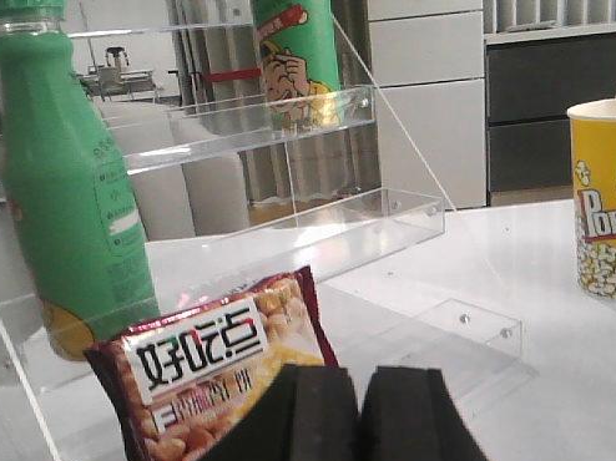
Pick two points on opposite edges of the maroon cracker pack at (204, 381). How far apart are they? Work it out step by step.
True size ≈ 13.2 cm
Endpoints: (119, 416), (324, 334)
Size in pixels = √((324 − 119)² + (416 − 334)²) = 221 px
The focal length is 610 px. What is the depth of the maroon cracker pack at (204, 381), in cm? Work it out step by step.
Distance = focal length × true size ÷ size in pixels = 610 × 13.2 ÷ 221 = 36.4 cm
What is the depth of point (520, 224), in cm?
84.8
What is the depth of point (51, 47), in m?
0.319
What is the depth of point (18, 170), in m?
0.326
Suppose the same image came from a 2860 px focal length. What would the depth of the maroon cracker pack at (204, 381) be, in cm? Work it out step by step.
Distance = focal length × true size ÷ size in pixels = 2860 × 13.2 ÷ 221 = 170.8 cm
